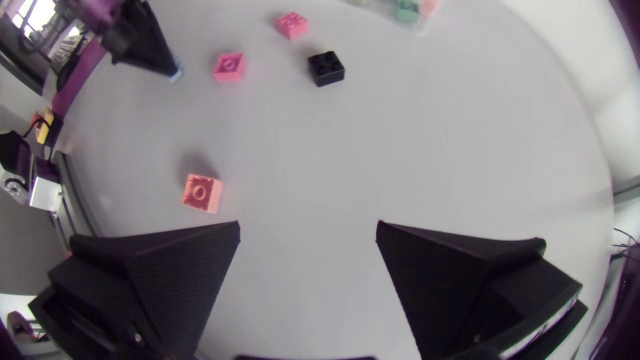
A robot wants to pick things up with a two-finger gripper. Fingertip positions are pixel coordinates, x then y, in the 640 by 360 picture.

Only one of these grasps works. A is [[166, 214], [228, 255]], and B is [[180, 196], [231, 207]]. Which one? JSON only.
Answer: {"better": "B", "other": "misses"}

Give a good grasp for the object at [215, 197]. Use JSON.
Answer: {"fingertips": [[178, 184], [237, 204]]}

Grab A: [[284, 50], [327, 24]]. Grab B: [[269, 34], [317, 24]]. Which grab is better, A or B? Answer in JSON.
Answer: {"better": "B", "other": "misses"}

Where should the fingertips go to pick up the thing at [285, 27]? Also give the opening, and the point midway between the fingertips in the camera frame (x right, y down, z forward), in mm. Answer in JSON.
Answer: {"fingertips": [[271, 42], [312, 16]], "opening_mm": 74, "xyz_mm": [-24, -186, 261]}

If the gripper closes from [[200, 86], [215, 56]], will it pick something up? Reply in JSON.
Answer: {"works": false, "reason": "misses"}

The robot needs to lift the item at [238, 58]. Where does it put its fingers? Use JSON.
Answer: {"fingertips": [[210, 79], [253, 77]]}

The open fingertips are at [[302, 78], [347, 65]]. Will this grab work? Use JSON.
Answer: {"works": true}

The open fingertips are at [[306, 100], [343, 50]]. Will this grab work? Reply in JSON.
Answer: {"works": true}

